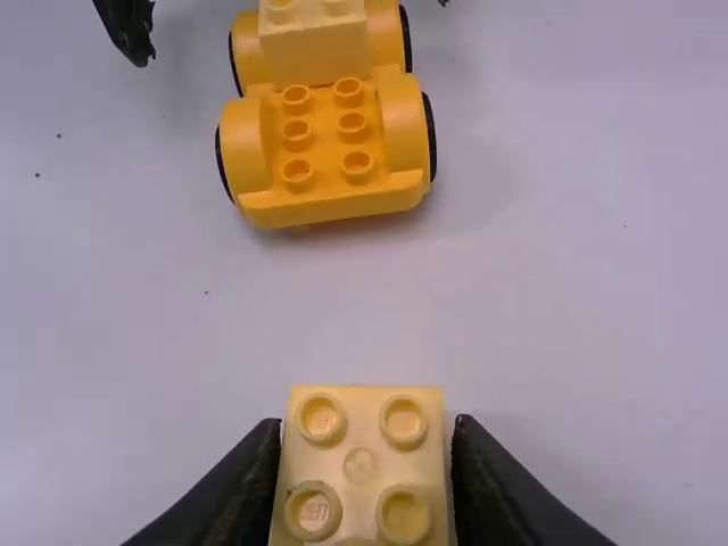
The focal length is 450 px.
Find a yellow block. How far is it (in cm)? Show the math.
Position in the image: (339, 150)
Opposite edges: (223, 165), (426, 136)
Size in pixels = √((426 - 223)² + (165 - 136)²) = 205 px
Actual size ≈ 5.5 cm
Depth = focal length · actual size / size in pixels = 450 · 5.5 / 205 = 12.1 cm
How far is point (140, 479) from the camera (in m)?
0.11
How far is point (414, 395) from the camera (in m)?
0.09
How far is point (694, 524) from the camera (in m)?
0.09
